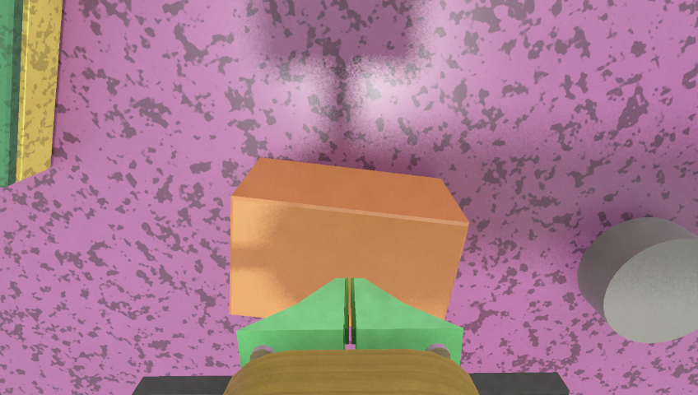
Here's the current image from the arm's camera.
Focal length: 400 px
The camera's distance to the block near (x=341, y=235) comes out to 14.1 cm.
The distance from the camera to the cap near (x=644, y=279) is 17.9 cm.
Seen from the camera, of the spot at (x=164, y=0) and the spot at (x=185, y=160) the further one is the spot at (x=185, y=160).
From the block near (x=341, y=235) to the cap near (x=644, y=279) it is 14.2 cm.
